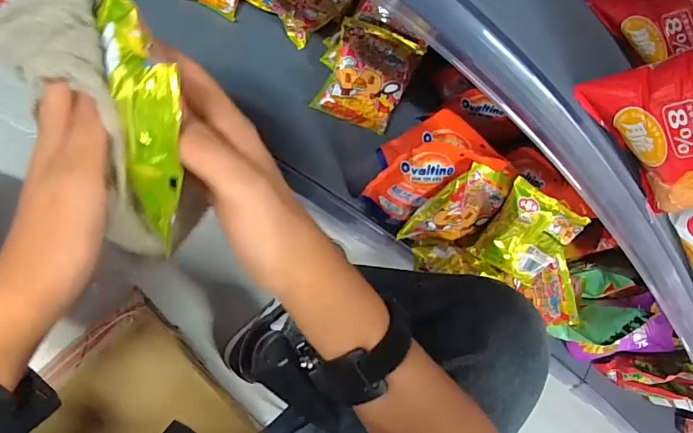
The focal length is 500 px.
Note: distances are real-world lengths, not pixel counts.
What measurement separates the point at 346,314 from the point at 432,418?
8.9 centimetres

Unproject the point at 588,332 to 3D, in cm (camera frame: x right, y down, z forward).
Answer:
(42.2, 17.4, 75.0)

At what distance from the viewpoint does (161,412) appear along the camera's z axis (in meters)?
0.461

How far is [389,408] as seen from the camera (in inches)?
11.51

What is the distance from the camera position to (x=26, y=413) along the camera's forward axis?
0.245m

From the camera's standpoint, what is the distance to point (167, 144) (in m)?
0.231

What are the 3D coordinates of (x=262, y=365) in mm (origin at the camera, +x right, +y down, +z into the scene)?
(-54, 99, 315)

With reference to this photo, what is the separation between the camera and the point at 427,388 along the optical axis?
293 millimetres

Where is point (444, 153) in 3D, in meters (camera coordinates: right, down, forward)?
(0.126, -0.078, 0.615)

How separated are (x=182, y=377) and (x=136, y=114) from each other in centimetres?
33.6

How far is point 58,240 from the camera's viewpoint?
8.32 inches

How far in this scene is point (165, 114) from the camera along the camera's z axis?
8.66 inches

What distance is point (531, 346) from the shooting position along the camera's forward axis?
1.237 feet

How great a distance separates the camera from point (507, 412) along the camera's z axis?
36.5cm
